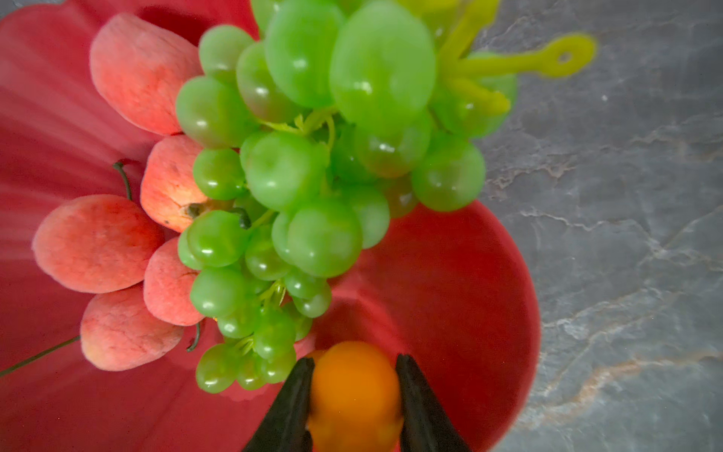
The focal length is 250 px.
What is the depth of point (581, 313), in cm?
11.9
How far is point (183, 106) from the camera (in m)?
0.071
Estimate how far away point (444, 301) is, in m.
0.097
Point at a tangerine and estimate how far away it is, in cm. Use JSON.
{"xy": [354, 394], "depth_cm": 7.4}
